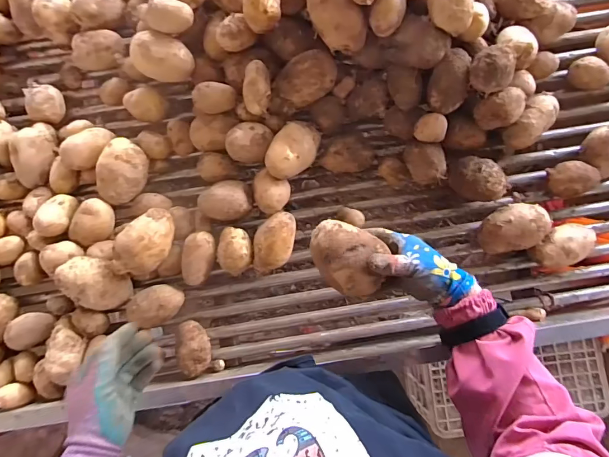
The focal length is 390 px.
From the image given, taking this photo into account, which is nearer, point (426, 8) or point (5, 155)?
point (426, 8)

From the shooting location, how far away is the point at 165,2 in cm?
59.3

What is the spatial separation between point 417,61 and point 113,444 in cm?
62.6

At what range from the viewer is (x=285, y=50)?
24.34 inches

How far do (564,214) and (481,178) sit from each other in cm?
19.2

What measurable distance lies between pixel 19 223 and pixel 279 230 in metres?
0.414

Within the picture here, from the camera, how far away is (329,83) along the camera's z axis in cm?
60.9

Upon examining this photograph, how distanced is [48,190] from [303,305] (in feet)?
3.174

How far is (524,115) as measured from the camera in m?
0.595

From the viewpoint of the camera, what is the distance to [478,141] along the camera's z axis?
61.1 cm

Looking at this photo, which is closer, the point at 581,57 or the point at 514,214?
the point at 514,214

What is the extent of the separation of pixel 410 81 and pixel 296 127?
0.603 ft

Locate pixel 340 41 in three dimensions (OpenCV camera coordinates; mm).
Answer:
(53, -267, 568)

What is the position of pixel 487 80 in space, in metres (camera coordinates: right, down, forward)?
(0.257, -0.207, 0.543)

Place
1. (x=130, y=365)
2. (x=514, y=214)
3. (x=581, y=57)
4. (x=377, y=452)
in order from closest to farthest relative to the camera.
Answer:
(x=377, y=452) → (x=130, y=365) → (x=514, y=214) → (x=581, y=57)

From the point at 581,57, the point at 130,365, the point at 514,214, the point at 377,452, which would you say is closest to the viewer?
the point at 377,452

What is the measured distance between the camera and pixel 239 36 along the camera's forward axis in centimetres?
59.4

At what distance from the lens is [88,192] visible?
69.0 cm

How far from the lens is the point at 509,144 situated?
623 millimetres

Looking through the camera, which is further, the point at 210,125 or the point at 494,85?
the point at 210,125

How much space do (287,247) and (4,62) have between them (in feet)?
1.982

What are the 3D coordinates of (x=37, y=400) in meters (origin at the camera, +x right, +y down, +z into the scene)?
(-0.403, 0.262, 0.620)

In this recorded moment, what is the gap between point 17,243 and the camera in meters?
0.648
